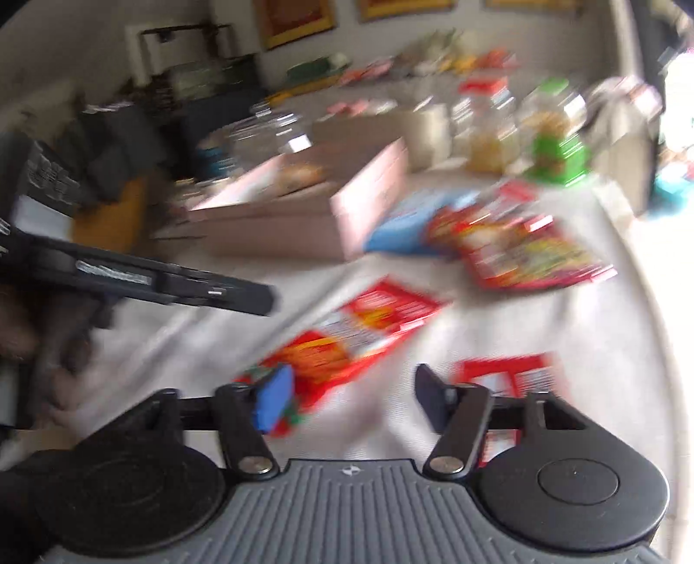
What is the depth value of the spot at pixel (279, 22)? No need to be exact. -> around 191 centimeters
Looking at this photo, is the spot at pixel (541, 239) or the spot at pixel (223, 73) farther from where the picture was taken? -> the spot at pixel (223, 73)
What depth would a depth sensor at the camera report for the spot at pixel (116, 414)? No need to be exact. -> around 19 centimeters
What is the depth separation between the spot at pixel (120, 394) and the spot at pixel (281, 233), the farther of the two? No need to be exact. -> around 12 centimeters
